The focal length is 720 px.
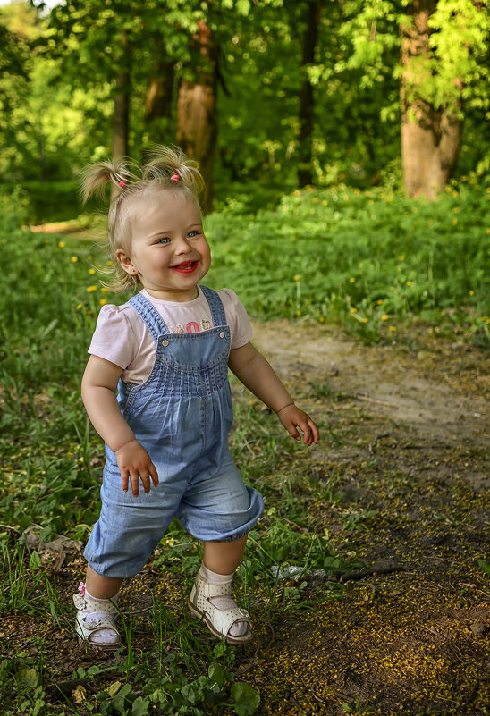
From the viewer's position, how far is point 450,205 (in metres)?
9.22

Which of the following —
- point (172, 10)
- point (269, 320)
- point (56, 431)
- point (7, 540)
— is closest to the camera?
point (7, 540)

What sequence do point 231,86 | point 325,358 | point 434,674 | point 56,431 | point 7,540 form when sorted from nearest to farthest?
point 434,674
point 7,540
point 56,431
point 325,358
point 231,86

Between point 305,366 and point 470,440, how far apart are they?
1.43 metres

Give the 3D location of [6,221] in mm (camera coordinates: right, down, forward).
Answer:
(-3253, -1868, 9766)

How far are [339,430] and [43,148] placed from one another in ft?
106

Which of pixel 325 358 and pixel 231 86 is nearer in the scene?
pixel 325 358

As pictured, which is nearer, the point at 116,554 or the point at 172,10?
the point at 116,554

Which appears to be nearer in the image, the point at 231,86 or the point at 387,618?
the point at 387,618

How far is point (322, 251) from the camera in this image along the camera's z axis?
7672 millimetres

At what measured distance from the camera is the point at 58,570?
2.61 meters

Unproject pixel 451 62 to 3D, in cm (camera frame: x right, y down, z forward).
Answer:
(298, -428, 1034)

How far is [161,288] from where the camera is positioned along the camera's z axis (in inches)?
84.3

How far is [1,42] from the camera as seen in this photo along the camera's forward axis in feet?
43.4

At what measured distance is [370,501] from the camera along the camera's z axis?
10.1 feet

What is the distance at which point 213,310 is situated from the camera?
220 cm

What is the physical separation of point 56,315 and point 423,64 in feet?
25.1

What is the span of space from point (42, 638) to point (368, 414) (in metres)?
2.35

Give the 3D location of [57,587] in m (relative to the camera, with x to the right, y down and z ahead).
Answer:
(-0.66, 0.81, 2.51)

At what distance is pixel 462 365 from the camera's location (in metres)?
4.84

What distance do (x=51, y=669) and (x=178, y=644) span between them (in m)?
0.37

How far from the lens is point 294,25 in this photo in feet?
52.1

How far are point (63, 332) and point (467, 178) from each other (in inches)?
344
